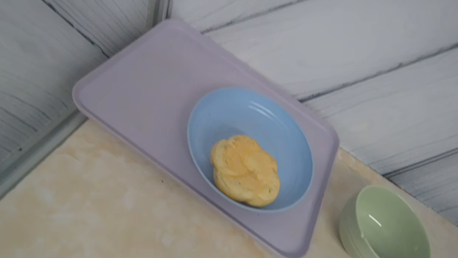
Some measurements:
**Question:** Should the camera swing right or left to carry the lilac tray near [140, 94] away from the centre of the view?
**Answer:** Right.

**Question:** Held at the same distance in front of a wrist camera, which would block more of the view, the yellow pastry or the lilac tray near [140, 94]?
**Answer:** The lilac tray.

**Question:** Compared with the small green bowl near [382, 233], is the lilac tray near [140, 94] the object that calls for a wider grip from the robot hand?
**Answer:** Yes.

